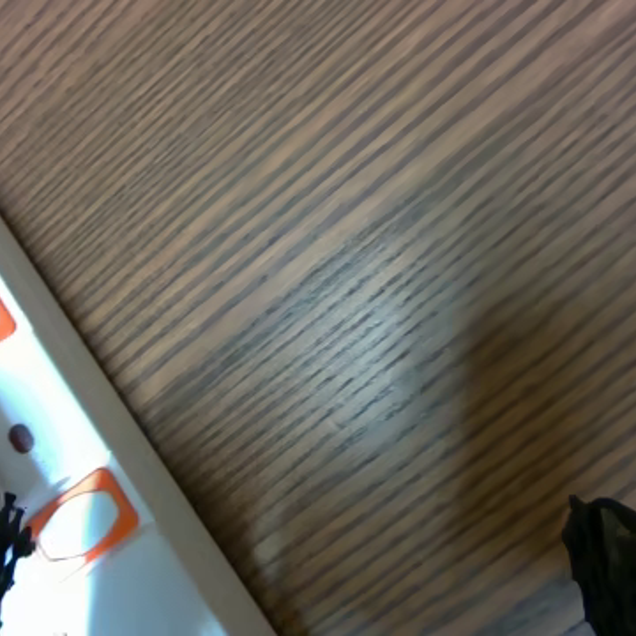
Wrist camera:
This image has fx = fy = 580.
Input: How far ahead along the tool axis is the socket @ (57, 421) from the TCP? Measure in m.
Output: 0.04
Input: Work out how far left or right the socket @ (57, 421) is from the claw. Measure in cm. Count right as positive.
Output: -6
